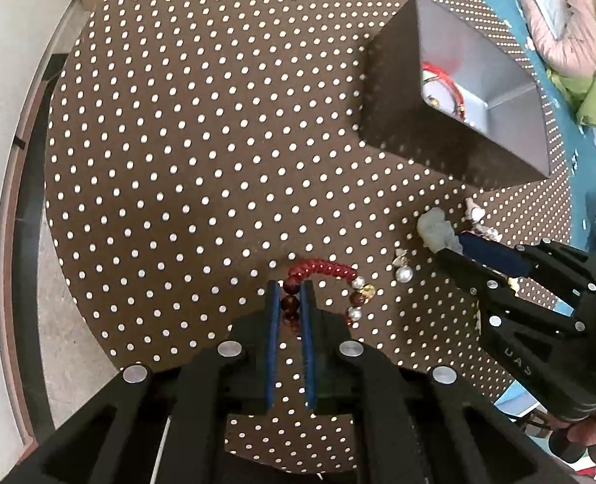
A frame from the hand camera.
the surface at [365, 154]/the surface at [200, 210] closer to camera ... The surface at [200, 210].
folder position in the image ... Not visible.
